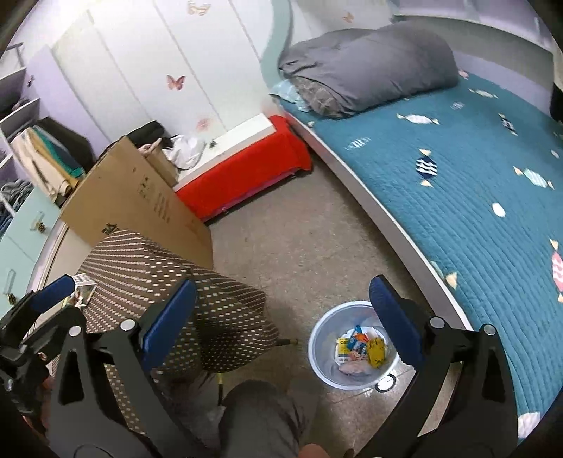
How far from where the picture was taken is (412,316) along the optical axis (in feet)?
0.232

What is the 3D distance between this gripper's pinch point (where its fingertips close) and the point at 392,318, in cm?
6.8

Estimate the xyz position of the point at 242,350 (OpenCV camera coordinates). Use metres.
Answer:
(-0.077, 0.258, 0.358)

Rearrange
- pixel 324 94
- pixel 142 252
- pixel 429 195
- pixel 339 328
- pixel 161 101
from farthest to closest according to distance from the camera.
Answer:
pixel 161 101 > pixel 324 94 > pixel 339 328 > pixel 429 195 > pixel 142 252

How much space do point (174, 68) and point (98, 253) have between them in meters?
1.181

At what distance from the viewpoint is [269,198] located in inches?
53.28

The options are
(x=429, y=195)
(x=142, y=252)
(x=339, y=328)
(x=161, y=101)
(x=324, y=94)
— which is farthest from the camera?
(x=161, y=101)

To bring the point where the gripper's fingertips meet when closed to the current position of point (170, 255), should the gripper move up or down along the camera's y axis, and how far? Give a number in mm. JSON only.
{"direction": "down", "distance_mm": 24}

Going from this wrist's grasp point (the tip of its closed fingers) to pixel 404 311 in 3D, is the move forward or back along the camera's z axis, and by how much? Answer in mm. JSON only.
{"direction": "back", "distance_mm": 55}

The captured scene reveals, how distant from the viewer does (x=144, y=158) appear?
93.1 centimetres

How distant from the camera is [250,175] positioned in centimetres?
123.1

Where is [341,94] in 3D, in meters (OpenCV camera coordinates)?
(0.225, -0.473, 0.723)

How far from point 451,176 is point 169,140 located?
4.578 feet

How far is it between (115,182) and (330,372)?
105.0 cm

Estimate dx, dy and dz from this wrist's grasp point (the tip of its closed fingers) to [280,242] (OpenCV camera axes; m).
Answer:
(-0.013, 0.090, 0.978)

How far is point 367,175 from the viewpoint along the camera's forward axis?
0.585m

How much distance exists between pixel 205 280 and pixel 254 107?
130.3cm

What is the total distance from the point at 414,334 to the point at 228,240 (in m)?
1.259

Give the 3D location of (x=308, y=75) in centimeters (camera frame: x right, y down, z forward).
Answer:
(10.7, -60.4, 78.2)

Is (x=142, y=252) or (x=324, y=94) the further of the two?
(x=324, y=94)

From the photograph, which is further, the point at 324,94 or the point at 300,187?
the point at 300,187

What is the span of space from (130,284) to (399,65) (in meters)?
1.105

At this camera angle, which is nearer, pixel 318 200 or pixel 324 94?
pixel 324 94

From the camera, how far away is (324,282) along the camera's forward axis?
34.62 inches

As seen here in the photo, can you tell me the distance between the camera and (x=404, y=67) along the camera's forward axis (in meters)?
0.655

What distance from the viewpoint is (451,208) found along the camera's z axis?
40.1 cm

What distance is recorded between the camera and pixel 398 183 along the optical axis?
51.6 cm
